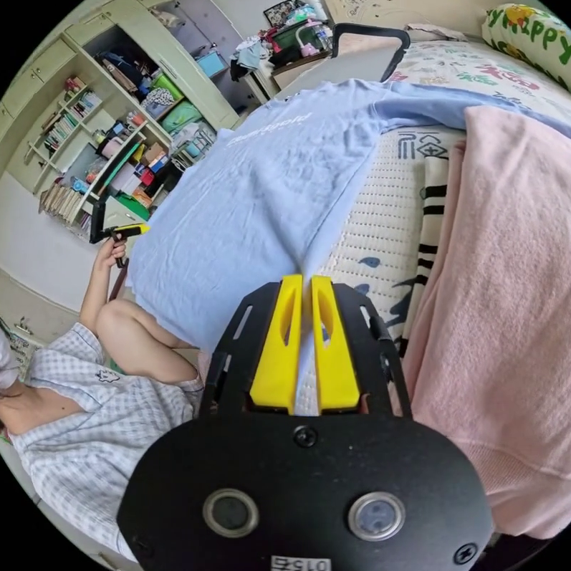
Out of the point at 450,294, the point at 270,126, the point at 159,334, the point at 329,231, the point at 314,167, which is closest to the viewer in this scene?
the point at 450,294

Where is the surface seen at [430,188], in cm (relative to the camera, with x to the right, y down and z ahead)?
(14.0, -9.6, 15.0)

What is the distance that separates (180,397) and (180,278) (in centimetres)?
42.7

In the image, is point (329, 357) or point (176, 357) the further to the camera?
point (176, 357)

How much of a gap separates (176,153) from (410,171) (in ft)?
5.604

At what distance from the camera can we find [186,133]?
1.103 m

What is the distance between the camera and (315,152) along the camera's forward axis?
257 mm

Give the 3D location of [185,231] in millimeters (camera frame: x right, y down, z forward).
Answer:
(-193, -102, 355)

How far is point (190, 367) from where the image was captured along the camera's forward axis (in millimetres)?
633

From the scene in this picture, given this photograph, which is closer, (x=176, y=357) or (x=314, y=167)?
(x=314, y=167)

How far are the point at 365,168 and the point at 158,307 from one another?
37.4 centimetres

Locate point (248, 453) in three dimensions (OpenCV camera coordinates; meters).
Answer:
(-0.011, 0.043, 0.042)

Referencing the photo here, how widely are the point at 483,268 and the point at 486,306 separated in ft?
0.078

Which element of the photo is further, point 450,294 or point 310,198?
point 310,198

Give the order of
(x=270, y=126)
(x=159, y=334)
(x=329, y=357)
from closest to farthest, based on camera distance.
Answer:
(x=329, y=357) → (x=270, y=126) → (x=159, y=334)

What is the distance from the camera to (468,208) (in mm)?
98

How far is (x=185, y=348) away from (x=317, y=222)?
2.369 ft

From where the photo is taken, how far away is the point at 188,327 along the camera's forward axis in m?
0.249

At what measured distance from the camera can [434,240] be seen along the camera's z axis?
0.142 m

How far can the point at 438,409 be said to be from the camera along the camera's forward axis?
8.4 centimetres

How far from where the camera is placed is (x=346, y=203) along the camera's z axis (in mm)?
191

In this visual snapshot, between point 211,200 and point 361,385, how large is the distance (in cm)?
38.7

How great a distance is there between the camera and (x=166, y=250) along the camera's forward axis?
1.202 ft
